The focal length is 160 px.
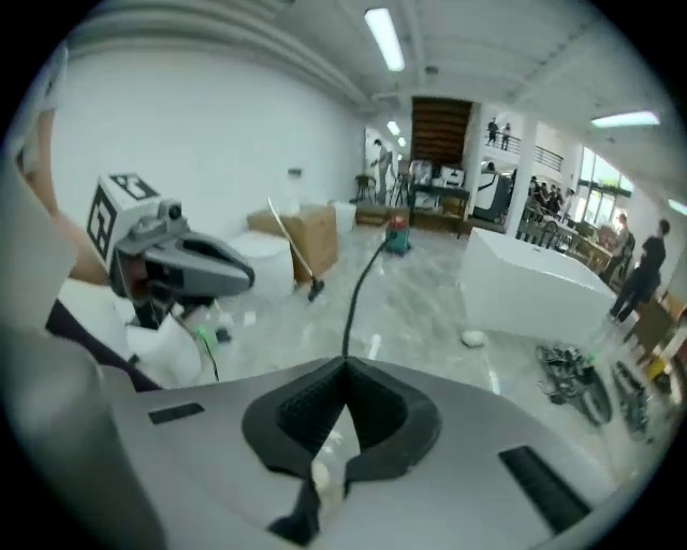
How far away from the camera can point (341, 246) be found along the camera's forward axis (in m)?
2.343

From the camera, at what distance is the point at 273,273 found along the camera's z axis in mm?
1199

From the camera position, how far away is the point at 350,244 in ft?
7.857

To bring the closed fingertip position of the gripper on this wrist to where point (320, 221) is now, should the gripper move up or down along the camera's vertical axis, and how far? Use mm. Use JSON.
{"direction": "up", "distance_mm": 572}

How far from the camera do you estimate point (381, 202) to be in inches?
164.06

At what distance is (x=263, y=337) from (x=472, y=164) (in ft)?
14.801

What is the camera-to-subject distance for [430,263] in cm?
187.1

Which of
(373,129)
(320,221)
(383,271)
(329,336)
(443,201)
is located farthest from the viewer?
(373,129)

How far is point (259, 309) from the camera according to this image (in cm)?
130.3

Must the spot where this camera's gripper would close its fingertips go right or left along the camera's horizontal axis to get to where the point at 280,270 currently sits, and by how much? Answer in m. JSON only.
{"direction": "left", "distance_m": 0.505}

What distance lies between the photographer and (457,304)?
4.168 ft

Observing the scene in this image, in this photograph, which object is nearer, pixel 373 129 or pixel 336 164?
pixel 336 164

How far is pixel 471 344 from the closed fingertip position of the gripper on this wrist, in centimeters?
123.6

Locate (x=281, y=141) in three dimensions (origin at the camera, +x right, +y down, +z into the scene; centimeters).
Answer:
(-84.1, -176.6, 167.3)

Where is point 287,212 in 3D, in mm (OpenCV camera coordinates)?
(-565, -614, 1442)

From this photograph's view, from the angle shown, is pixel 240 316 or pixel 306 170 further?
pixel 306 170

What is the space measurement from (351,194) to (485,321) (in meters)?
3.801

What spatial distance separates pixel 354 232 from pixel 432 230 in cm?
157.0

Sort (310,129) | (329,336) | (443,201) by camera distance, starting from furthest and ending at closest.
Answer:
(443,201) > (310,129) > (329,336)

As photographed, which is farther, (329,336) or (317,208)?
(317,208)

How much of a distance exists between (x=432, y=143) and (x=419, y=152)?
527 mm

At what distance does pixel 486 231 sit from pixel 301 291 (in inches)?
73.96

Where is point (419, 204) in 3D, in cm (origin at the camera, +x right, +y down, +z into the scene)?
(173.0, -169.6, 346.5)

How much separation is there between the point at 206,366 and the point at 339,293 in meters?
1.213

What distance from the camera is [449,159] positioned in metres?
3.525

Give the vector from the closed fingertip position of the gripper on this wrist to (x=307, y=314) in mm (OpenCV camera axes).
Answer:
(-305, 255, 1167)

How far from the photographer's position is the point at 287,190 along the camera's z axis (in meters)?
2.032
